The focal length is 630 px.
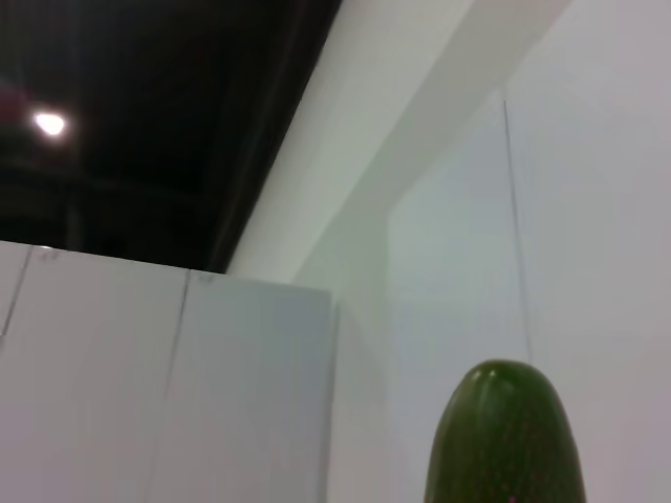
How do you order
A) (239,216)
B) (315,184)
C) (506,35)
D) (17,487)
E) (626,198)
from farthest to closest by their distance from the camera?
(239,216)
(315,184)
(17,487)
(506,35)
(626,198)

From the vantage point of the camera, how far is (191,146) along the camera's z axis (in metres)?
3.761

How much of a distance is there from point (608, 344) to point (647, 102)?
24.6 centimetres

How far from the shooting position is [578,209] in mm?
720

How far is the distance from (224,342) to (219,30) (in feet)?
6.692

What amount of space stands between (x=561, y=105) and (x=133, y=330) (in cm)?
101.4

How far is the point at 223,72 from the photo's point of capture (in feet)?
10.585

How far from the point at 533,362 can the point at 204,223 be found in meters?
3.842

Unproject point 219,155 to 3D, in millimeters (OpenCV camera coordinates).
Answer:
(-729, -584, 3766)

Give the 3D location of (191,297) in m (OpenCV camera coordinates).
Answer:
(-0.353, 0.101, 1.484)

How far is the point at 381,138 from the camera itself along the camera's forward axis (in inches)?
57.42

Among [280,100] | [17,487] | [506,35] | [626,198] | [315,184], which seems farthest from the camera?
[280,100]

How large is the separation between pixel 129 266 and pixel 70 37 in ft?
7.560

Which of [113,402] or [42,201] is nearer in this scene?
[113,402]

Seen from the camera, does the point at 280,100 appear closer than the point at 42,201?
Yes

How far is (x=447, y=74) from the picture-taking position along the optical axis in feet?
3.804

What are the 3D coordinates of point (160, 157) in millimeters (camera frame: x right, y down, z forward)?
(-1119, -594, 3925)

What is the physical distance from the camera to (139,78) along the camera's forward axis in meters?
3.402

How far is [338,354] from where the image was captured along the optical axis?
1.454 m

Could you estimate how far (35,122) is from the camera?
3.885 m

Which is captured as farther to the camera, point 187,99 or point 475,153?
point 187,99

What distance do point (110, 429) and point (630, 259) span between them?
1.049 metres

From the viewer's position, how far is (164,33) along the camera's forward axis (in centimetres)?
311.1
